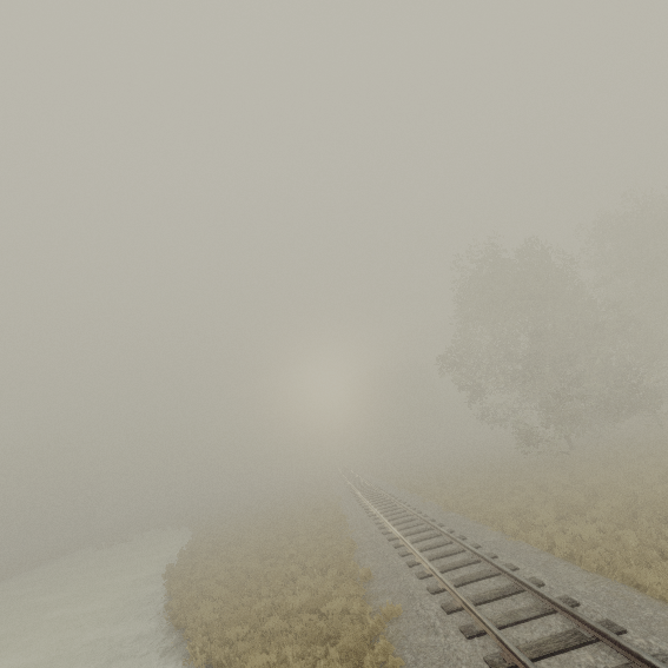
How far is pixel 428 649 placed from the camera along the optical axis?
24.9 ft

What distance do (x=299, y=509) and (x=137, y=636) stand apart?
63.6 feet

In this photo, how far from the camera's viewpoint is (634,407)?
83.0 ft

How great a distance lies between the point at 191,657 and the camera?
10813 millimetres

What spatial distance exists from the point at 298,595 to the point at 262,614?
5.18ft

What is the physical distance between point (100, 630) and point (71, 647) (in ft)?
3.70

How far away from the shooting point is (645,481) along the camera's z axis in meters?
16.1

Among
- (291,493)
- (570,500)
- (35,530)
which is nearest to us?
(570,500)

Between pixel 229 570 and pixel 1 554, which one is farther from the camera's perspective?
pixel 1 554

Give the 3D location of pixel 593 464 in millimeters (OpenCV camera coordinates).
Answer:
(15441, 7860, 22005)

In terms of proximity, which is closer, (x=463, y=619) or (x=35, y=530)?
(x=463, y=619)

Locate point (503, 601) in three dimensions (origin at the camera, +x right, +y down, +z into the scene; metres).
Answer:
(3.92, 6.20, 8.46)

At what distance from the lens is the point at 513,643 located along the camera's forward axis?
6.86m

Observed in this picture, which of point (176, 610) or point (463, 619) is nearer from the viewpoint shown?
point (463, 619)

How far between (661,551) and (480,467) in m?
21.1

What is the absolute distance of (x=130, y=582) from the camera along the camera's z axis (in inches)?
926

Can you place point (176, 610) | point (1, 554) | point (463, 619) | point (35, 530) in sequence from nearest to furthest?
1. point (463, 619)
2. point (176, 610)
3. point (35, 530)
4. point (1, 554)

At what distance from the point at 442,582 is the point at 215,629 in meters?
7.36

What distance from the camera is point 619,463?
67.9ft
